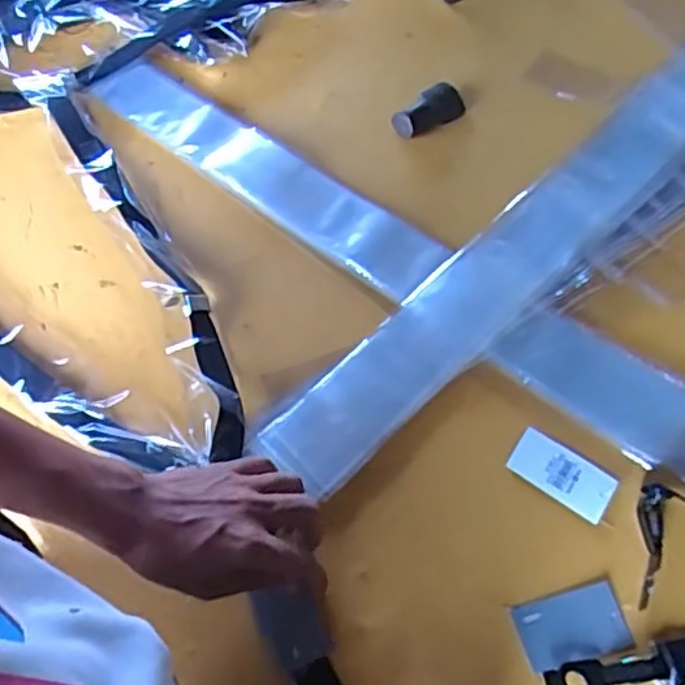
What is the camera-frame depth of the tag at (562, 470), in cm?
55.0
